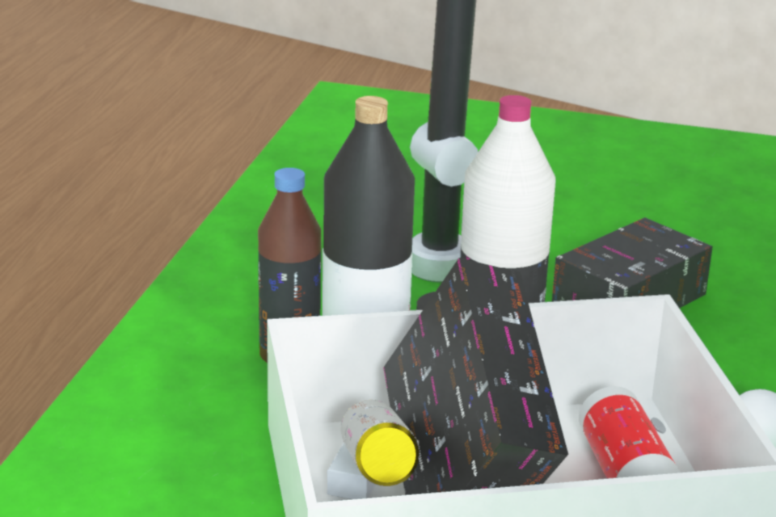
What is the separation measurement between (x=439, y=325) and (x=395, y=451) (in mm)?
148

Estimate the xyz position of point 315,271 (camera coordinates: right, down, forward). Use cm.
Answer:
(-7.4, 1.3, 158.2)

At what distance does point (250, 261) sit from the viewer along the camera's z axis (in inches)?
71.98

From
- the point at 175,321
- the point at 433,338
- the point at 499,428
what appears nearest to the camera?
the point at 499,428

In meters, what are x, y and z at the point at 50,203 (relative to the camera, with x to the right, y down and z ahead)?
(-0.792, -0.128, 3.625)

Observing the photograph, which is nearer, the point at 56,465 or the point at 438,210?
the point at 56,465

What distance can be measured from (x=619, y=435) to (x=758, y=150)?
869 millimetres

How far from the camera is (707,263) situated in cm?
176.3

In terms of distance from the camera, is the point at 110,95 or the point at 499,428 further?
the point at 110,95

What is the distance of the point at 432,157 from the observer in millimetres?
1723

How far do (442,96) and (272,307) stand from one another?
312mm

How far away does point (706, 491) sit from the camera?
49.91 inches

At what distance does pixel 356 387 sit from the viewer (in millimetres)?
1510

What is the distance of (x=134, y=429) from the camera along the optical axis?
4.952 feet

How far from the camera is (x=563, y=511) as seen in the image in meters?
1.251

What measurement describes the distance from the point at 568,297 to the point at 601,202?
1.014 ft

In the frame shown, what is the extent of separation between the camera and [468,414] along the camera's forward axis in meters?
1.280
